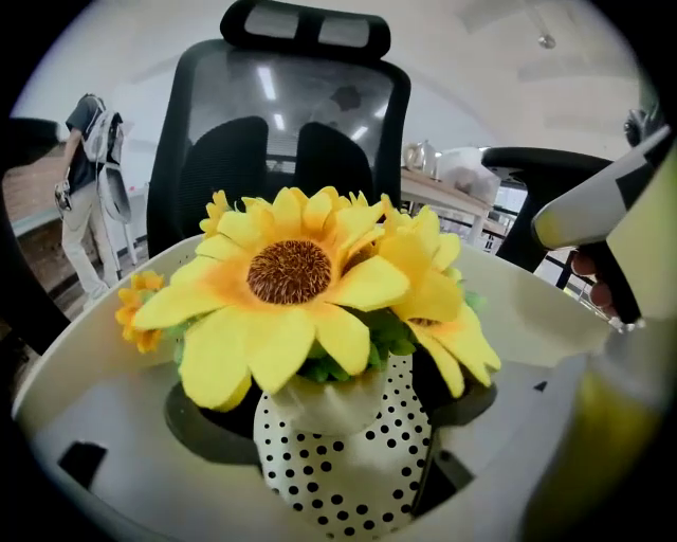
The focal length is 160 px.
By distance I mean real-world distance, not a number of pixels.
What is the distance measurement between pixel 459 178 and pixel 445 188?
0.17m

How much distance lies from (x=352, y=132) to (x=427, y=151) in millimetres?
641

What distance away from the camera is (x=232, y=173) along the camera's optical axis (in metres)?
0.19

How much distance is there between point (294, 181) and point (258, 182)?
2.12 inches

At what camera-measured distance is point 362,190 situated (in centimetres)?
26.2

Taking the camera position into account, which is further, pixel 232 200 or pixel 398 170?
pixel 398 170

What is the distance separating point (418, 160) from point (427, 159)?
5.3 centimetres

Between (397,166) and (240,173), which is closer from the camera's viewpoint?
(240,173)

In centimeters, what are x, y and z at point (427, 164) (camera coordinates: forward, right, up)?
(63.3, 40.1, 48.9)

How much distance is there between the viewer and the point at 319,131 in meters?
0.22

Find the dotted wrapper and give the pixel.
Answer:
(349, 467)

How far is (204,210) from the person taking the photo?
18.2 centimetres

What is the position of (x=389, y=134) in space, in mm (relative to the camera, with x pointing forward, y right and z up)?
(254, 91, 258)

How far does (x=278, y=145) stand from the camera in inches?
7.93

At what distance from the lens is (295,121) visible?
200 millimetres

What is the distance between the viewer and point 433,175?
0.65 m

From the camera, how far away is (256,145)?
0.19m

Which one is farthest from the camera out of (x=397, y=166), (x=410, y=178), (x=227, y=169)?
(x=410, y=178)
